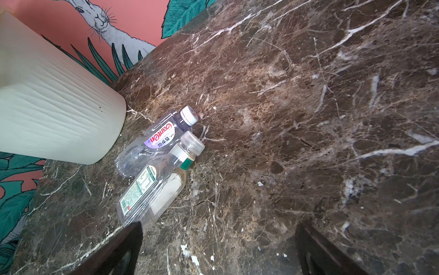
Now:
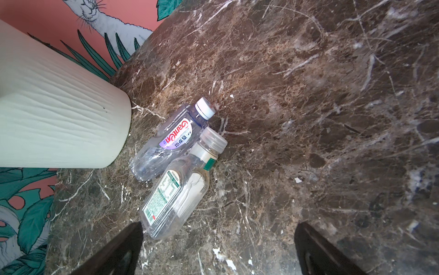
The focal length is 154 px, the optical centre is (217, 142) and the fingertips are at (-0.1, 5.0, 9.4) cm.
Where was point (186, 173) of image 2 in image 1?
[163, 169]
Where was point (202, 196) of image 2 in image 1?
[177, 195]
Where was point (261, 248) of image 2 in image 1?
[223, 245]
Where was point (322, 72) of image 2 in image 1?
[287, 95]
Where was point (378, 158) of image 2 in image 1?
[323, 167]
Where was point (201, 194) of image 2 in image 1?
[177, 193]
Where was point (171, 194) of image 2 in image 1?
[147, 186]
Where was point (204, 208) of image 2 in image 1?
[178, 206]
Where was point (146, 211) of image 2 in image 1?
[122, 202]
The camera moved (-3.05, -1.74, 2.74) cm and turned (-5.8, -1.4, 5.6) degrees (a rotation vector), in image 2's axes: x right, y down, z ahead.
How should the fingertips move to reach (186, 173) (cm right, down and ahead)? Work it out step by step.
In image 1: (163, 169)
Lens distortion: small
With the camera's turn undone = (163, 169) rotated by (5.8, 1.4, -5.6) degrees = (170, 158)
Parallax in x = 170 - 186 = -16 px
Pixels from centre = 170 - 217 = -47 px
Depth = (focal length · move right - pixels from centre · move ahead) / parallax = (154 · (-3.05) - (-47) · 2.74) / (-16) = (-469.7 - (-128.78)) / (-16) = -340.92 / (-16) = 21.3 cm
Right of the camera ≈ -4.4 cm
Down from the camera ≈ 4.0 cm
From the fingertips = (right, down, depth) - fingertips = (-4.4, 4.0, 21.3) - (-0.1, 5.0, 9.4) = (-4.3, -1.0, 11.9) cm
Between the fingers? no
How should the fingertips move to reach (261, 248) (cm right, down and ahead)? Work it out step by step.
In image 1: (223, 245)
Lens distortion: small
With the camera's turn undone = (223, 245) rotated by (5.8, 1.4, -5.6) degrees = (235, 223)
Parallax in x = 235 - 261 = -26 px
Pixels from centre = 235 - 217 = 18 px
Depth = (focal length · move right - pixels from centre · move ahead) / parallax = (154 · (-3.05) - 18 · 2.74) / (-26) = (-469.7 - 49.32) / (-26) = -519.02 / (-26) = 20.0 cm
Right of the camera ≈ 5.7 cm
Down from the camera ≈ 12.9 cm
From the fingertips = (right, down, depth) - fingertips = (5.7, 12.9, 20.0) - (-0.1, 5.0, 9.4) = (5.8, 7.9, 10.6) cm
Between the fingers? no
